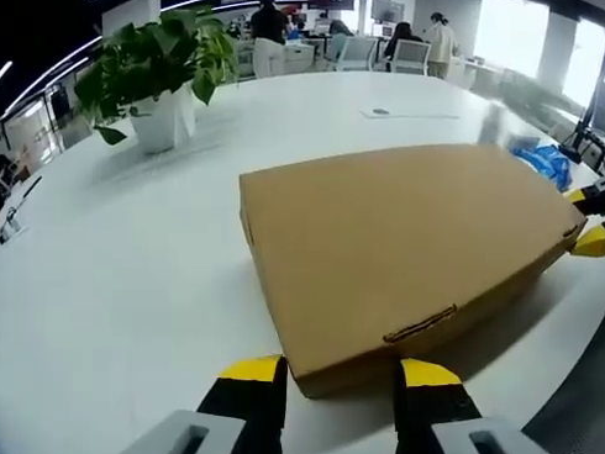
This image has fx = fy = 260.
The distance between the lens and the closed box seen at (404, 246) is 13.1 centimetres.
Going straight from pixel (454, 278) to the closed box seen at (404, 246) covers 3.2 centimetres.
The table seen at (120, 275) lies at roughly 25.0 centimetres from the camera.
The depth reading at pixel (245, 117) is 56.7 centimetres.
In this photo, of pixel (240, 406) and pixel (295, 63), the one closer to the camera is pixel (240, 406).
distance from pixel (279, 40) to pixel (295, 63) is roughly 38.4 centimetres
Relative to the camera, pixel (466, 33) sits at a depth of 323.2 centimetres.
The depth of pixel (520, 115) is 190.1 centimetres.
